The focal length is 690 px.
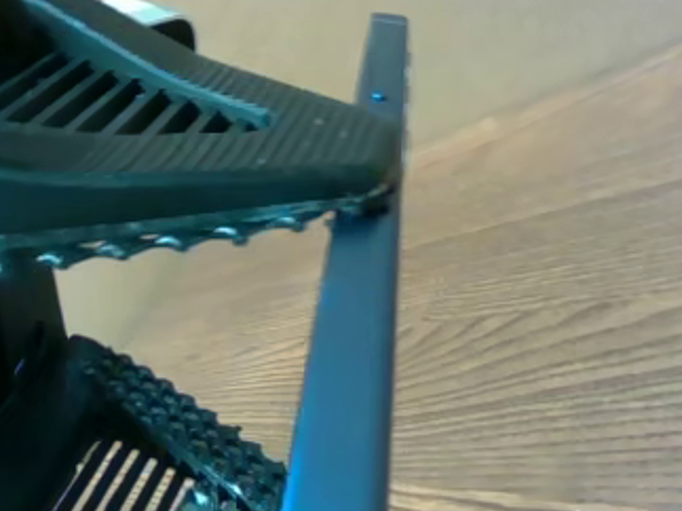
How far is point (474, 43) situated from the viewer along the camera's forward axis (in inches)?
23.56

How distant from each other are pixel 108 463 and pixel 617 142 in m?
0.431

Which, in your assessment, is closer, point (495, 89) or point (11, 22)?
point (11, 22)

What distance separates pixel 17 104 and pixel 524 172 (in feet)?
1.593

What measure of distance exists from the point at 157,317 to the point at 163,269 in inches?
3.33

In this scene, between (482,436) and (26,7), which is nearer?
(26,7)

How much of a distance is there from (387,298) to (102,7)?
0.206 feet

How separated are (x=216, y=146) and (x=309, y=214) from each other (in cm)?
1.3

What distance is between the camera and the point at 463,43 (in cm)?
60.3

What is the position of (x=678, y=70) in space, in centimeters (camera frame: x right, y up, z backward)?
(23.3, 12.7, -49.1)

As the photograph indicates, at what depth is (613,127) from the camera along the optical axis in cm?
49.4

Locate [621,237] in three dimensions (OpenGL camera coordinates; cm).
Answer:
(16.3, 1.0, -40.9)

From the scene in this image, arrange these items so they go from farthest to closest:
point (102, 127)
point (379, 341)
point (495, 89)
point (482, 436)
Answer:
point (495, 89), point (482, 436), point (102, 127), point (379, 341)

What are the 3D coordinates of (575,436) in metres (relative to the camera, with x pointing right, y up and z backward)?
(0.112, -0.087, -0.332)

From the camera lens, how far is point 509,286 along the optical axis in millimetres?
446

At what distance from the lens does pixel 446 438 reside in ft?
1.268

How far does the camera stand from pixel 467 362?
16.53 inches

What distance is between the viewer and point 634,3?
1.700 feet

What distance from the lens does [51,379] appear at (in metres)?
0.150

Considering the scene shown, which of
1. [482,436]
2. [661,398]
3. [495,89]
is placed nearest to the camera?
[661,398]

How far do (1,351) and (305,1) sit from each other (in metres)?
0.568

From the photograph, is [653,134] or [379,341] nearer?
[379,341]

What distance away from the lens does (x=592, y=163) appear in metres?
0.480
